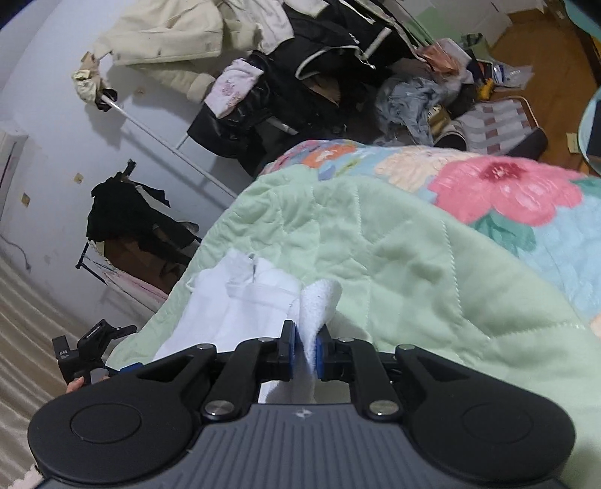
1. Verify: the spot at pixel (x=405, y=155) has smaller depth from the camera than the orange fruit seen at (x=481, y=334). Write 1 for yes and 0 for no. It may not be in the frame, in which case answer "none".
none
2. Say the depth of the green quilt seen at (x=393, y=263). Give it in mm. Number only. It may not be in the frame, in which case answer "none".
187
